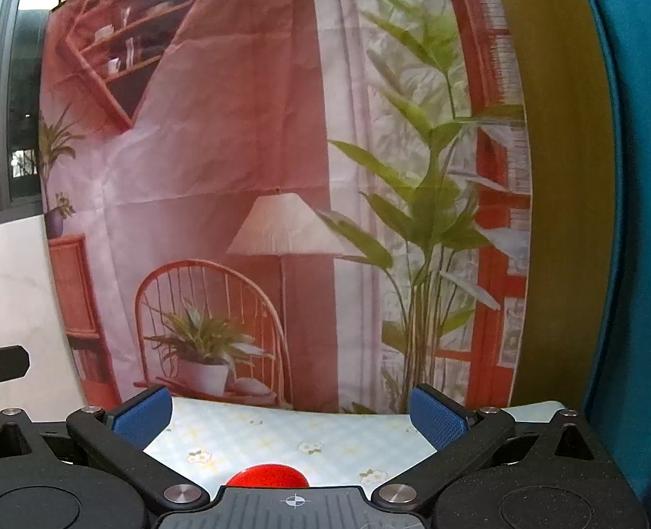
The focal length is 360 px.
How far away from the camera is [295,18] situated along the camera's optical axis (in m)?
0.632

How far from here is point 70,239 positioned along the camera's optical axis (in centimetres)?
84.4

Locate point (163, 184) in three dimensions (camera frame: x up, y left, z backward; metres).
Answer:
(0.190, 0.364, -0.761)

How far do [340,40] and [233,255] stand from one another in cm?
50.6

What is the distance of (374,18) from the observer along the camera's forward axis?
1.989ft

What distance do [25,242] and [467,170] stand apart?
4.163ft

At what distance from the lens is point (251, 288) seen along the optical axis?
30.37 inches

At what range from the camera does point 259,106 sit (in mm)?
686

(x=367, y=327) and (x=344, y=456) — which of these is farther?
(x=367, y=327)

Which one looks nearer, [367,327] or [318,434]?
[318,434]

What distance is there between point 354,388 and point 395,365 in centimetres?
11.0

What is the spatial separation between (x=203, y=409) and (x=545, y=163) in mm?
895

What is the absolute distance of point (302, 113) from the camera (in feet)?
2.216

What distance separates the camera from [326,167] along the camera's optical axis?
0.690 metres

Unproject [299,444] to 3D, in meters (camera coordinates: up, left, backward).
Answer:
(-0.331, 0.045, -0.616)

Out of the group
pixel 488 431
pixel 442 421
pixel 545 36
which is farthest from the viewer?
pixel 545 36

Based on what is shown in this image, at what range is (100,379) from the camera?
3.054 feet

